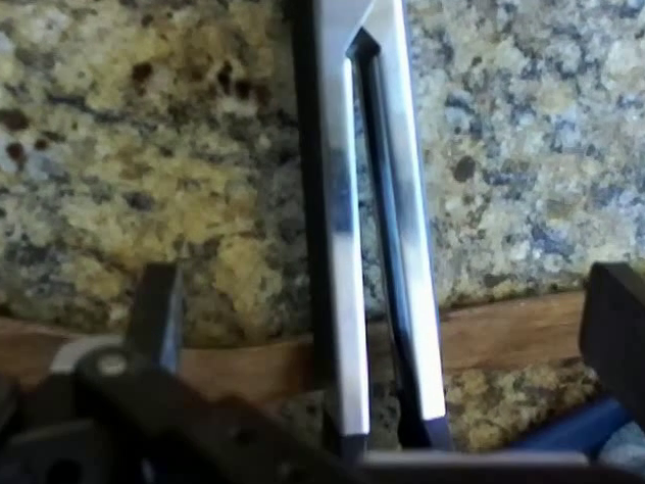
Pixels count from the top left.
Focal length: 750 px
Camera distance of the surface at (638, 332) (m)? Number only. 0.146
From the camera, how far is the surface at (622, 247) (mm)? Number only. 245
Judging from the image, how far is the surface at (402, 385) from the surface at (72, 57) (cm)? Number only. 12.5
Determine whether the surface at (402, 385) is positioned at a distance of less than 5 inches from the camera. no
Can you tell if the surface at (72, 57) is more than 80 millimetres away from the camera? yes
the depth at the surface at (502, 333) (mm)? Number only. 236
